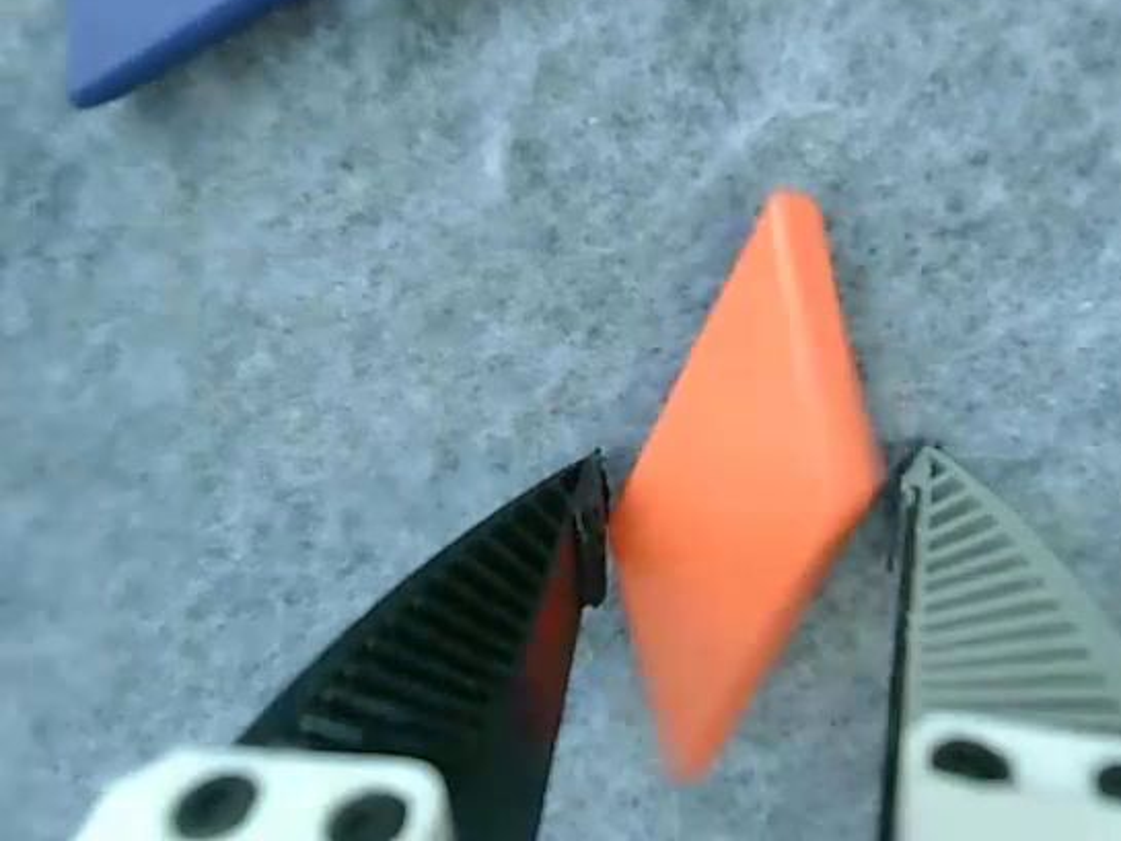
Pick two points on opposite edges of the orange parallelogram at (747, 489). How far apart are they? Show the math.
True size ≈ 2.7 cm
Edge pixels: (649, 438), (844, 539)
Size in pixels = √((844 - 649)² + (539 - 438)²) = 220 px
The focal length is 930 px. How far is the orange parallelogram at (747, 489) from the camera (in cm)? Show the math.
Distance from the camera = focal length · true size / size in pixels = 930 · 2.7 / 220 = 11.4 cm
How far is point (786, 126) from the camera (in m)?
0.103
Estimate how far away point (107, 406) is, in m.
0.120
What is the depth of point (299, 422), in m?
0.120
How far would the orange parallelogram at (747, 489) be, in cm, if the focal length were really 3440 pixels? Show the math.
Distance from the camera = focal length · true size / size in pixels = 3440 · 2.7 / 220 = 42.2 cm
